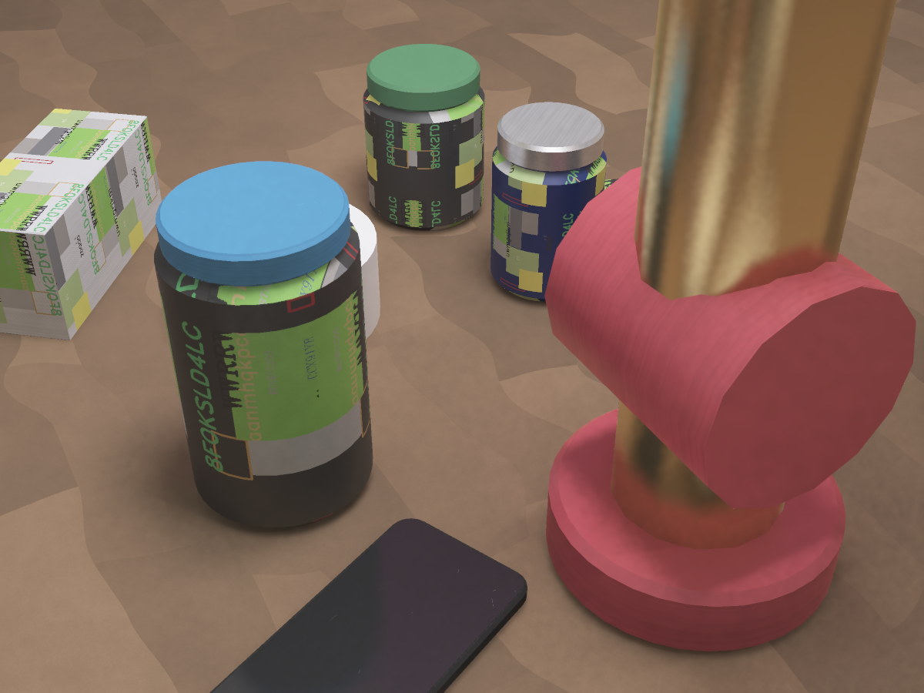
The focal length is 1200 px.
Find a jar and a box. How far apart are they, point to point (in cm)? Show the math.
Jar: pixel (424, 136), depth ≈ 70.4 cm
Box: pixel (71, 217), depth ≈ 64.4 cm
Gap across the image ≈ 19.6 cm
Depth gap = 70.4 − 64.4 = 6.0 cm
Total distance = √(gap across the image² + depth gap²) = √(19.6² + 6.0²) = 20.5 cm
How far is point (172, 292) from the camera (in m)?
0.475
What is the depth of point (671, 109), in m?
0.392
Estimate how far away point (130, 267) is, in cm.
71.7
